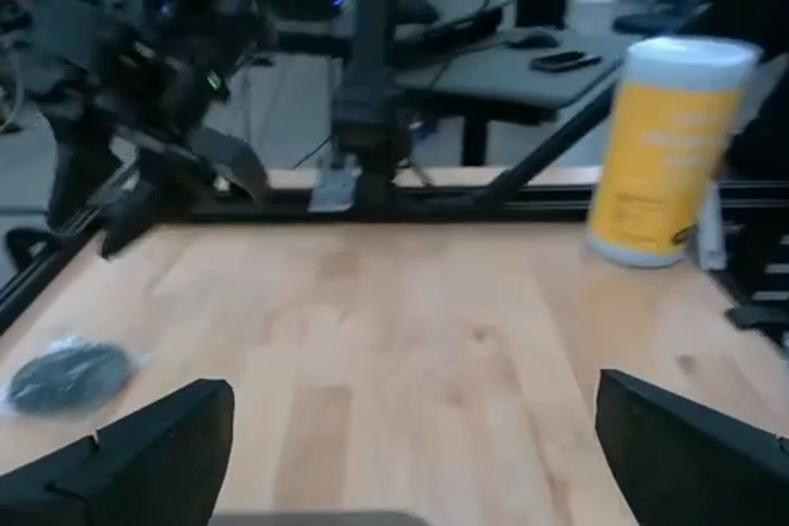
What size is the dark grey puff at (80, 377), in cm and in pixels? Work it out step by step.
Real span: about 9.9 cm
Opposite edges: (9, 387), (132, 371)
Apparent span = sqrt((132 - 9)^2 + (387 - 371)^2) = 124 px
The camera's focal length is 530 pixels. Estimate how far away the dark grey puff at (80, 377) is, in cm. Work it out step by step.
Distance from the camera = focal length * real span / apparent span = 530 * 9.9 / 124 = 42.3 cm
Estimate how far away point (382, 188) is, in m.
0.656
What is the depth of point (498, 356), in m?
0.457
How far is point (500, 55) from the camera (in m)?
1.090
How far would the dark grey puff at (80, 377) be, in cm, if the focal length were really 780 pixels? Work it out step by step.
Distance from the camera = focal length * real span / apparent span = 780 * 9.9 / 124 = 62.3 cm
